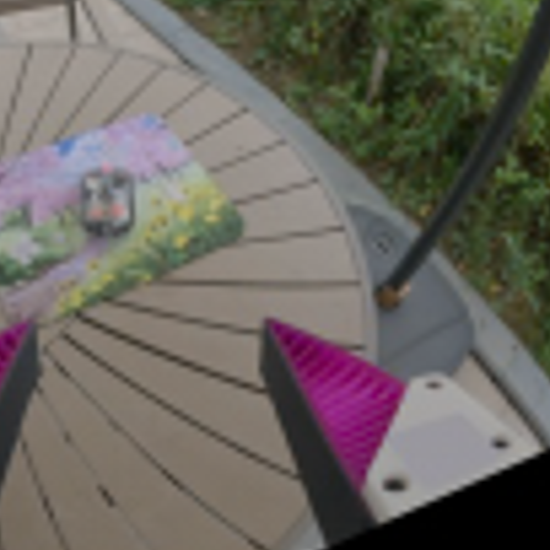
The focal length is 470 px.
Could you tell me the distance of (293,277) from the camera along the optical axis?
505mm

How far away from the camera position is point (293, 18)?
1.839 m

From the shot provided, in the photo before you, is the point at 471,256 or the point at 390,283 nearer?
the point at 390,283

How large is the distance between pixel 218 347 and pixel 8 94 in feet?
1.487

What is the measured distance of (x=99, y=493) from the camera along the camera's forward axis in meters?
0.351

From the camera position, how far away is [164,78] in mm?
625

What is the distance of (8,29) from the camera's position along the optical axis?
5.547ft

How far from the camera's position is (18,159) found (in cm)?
49.1

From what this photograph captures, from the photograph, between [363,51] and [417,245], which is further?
[363,51]

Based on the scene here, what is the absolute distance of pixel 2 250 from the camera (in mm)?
429

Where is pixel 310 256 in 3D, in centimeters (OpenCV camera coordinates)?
(3.9, -2.0, 52.3)

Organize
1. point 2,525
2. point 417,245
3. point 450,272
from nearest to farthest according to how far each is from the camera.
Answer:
point 2,525 < point 417,245 < point 450,272

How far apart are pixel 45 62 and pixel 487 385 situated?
1.544 m

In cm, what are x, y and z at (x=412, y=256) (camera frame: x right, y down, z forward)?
(34.3, -3.0, 114.0)

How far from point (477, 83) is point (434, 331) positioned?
2.411 ft

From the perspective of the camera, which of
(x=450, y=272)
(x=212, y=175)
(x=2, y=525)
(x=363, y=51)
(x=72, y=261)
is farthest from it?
(x=363, y=51)

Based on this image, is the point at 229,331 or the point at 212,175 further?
the point at 212,175

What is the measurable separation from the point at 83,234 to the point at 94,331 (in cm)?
11.1

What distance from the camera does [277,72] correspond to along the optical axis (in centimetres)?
190.3

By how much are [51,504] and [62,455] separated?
0.048 m

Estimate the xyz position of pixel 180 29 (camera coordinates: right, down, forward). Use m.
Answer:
(-0.412, -1.142, 1.965)

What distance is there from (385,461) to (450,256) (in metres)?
1.595

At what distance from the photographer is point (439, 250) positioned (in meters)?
1.597
